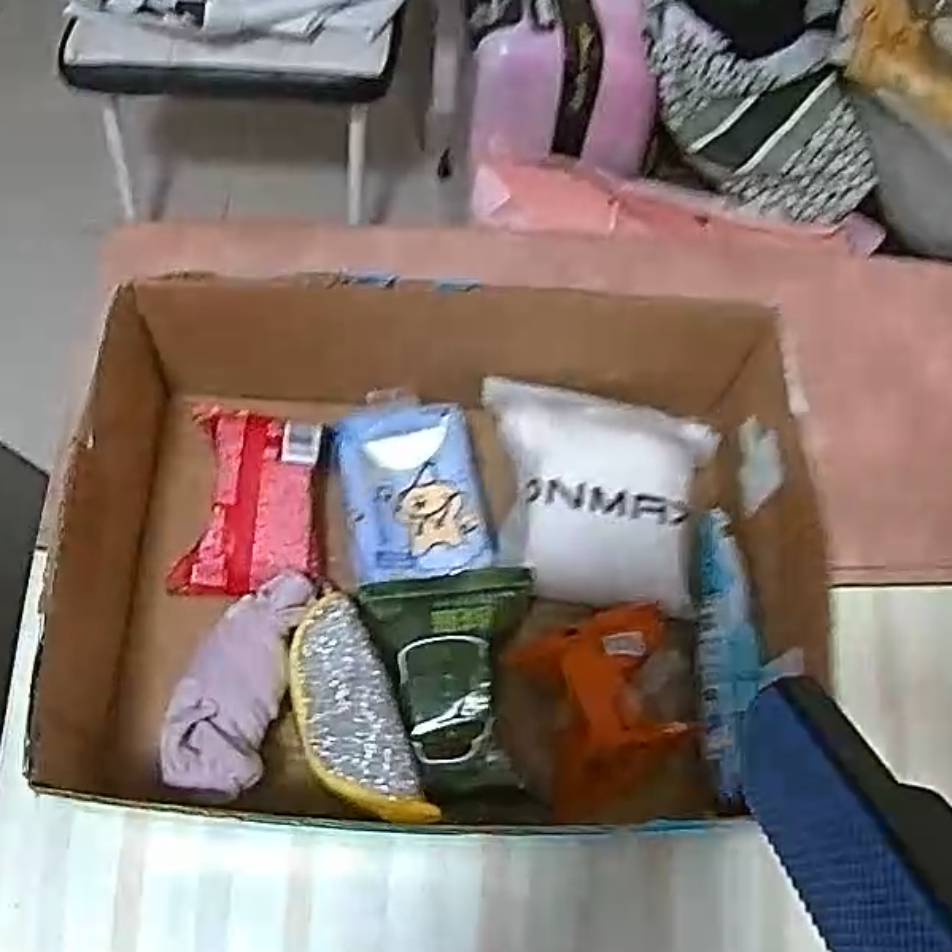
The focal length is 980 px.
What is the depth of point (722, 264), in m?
0.583
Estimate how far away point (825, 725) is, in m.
0.095
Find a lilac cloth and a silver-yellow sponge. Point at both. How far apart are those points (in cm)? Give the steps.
Lilac cloth: pixel (226, 700), depth ≈ 40.4 cm
Silver-yellow sponge: pixel (353, 723), depth ≈ 39.4 cm
Offset across the image ≈ 5.5 cm
Depth offset = 40.4 − 39.4 = 1.0 cm
Distance = √(offset across the image² + depth offset²) = √(5.5² + 1.0²) = 5.6 cm
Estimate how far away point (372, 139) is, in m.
1.543
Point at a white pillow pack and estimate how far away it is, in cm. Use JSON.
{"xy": [607, 501], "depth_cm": 43.8}
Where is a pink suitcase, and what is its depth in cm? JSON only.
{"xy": [560, 56], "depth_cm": 100.7}
